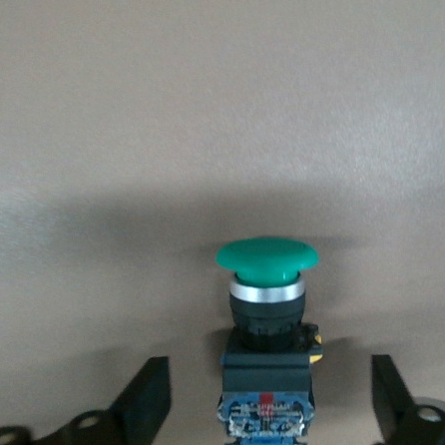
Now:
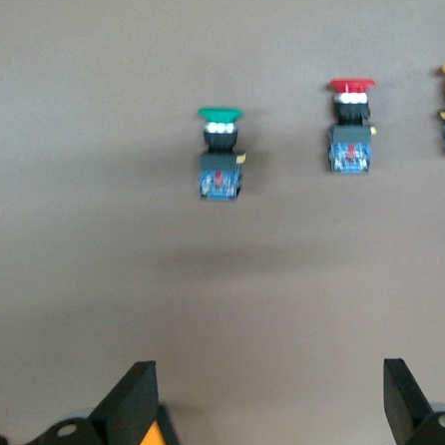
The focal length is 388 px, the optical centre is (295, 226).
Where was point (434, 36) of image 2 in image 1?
out of view
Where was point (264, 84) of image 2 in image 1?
[354, 186]
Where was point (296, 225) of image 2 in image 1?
out of view
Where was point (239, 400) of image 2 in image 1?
out of view
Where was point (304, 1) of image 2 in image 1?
[433, 21]
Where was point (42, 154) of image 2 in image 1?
out of view
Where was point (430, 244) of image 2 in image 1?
out of view
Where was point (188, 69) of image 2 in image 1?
[192, 163]
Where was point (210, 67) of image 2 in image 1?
[239, 157]
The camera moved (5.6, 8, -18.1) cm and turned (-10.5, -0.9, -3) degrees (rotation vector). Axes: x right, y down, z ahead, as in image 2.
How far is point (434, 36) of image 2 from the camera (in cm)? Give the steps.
In image 1: out of view, so can't triangulate
Estimated depth: about 32.5 cm
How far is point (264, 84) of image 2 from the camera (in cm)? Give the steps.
In image 1: (354, 186)
Lens distortion: small
Without the rotation = (354, 186) rotated by (10.5, 0.9, 3) degrees = (367, 115)
Parallax in x = 367 - 264 = 103 px
Pixels from centre = 367 - 295 = 72 px
Depth = (focal length * move right - pixels from centre * move ahead) / parallax = (388 * 5.6 - 72 * (-18.1)) / 103 = (2172.8 - (-1303.2)) / 103 = 3476 / 103 = 33.7 cm
